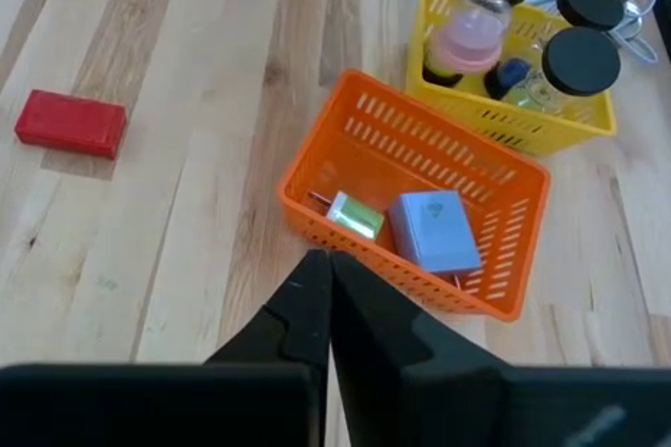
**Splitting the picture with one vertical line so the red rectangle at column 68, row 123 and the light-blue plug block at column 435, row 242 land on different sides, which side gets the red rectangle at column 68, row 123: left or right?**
left

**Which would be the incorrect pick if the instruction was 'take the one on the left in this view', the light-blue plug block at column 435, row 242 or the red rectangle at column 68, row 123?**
the light-blue plug block

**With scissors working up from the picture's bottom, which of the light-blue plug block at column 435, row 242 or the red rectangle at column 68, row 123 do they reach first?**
the light-blue plug block

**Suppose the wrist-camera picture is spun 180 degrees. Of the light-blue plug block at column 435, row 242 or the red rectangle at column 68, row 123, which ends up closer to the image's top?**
the light-blue plug block

